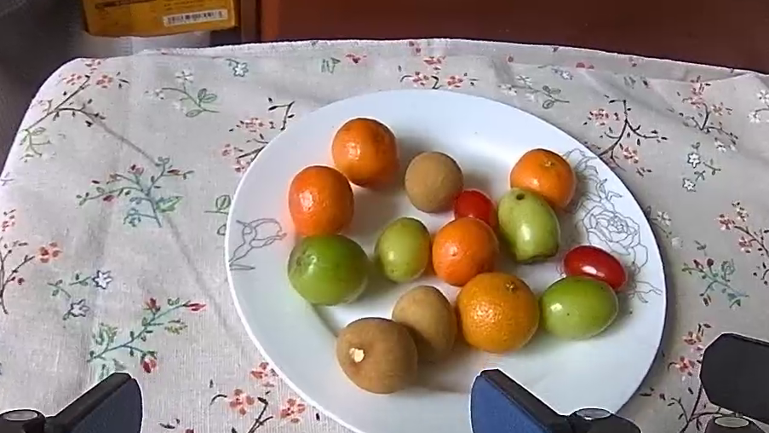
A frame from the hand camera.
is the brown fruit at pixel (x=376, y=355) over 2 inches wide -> No.
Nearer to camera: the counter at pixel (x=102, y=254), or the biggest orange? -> The biggest orange.
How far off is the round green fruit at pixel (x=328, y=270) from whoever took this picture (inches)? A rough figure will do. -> Around 10 inches.
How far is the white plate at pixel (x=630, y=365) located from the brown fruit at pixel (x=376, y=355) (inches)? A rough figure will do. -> Around 5 inches.
